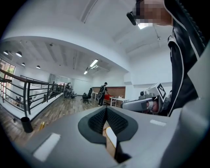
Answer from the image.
Input: Depth estimate for the spot at (x=117, y=97), please.
Output: 2.8 meters
Input: What distance is the spot at (x=86, y=99) from the camera at?
Output: 4.0 meters
Input: which is nearer, the spot at (x=87, y=96) or the spot at (x=143, y=50)
Output: the spot at (x=143, y=50)
Input: Does the spot at (x=137, y=94) sit beyond the 0.9 meters mark from the camera?
Output: yes
Input: which one is more distant the spot at (x=64, y=59) or the spot at (x=97, y=52)
Output: the spot at (x=64, y=59)
Input: How much distance lies between the spot at (x=143, y=50) and the spot at (x=137, y=94), point to point?
Output: 2.2 meters
